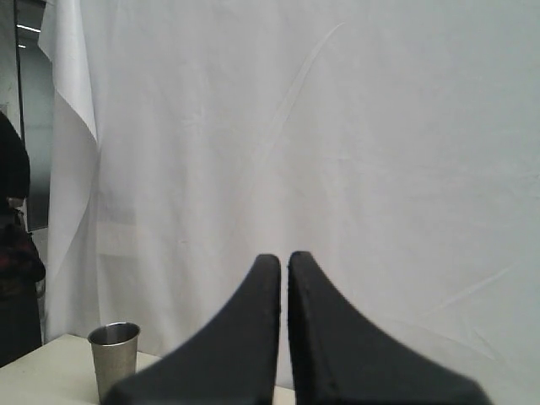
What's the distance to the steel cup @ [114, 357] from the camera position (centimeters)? approx. 74.7 cm
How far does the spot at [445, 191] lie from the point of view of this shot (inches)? approx. 26.9 in
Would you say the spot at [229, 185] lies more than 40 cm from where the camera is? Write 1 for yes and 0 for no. 1
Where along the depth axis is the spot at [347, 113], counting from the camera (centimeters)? approx. 72.8 cm
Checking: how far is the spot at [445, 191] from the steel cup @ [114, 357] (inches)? approx. 25.2 in
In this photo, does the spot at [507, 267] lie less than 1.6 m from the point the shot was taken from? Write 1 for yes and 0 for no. 1
